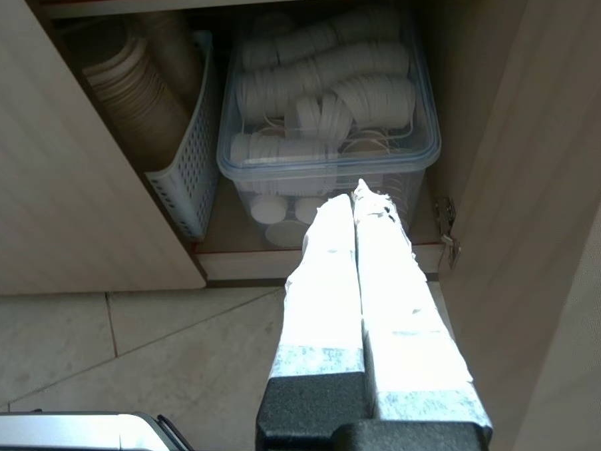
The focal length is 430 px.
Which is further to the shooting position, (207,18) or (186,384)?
(207,18)

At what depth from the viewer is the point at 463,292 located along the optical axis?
1.959ft

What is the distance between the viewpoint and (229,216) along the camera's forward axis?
802 mm

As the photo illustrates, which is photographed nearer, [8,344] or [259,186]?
[259,186]

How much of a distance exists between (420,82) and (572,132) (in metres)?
0.36

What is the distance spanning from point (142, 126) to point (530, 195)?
1.667 ft

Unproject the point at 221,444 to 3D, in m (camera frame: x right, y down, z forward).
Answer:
(-0.122, 0.344, 0.672)

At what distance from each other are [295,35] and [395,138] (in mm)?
252

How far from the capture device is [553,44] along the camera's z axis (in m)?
0.31

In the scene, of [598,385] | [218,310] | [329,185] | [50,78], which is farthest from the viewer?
[218,310]

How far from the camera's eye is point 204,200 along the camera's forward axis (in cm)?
77.6

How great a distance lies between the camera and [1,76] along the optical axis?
15.93 inches

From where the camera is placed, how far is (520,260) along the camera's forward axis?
406mm

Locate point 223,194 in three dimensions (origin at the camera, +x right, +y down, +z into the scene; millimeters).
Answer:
(-144, -58, 827)

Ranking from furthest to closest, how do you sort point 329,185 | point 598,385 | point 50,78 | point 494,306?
1. point 329,185
2. point 494,306
3. point 50,78
4. point 598,385

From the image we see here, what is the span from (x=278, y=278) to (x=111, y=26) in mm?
488

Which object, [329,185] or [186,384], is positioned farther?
[186,384]

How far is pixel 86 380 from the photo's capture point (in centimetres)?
76.1

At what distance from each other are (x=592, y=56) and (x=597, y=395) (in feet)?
0.80

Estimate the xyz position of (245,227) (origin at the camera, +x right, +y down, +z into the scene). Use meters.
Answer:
(-0.098, 0.004, 0.788)

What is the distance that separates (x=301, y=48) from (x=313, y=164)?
26.8 cm

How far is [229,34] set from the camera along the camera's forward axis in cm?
82.1

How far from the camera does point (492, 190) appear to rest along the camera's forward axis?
0.45 metres
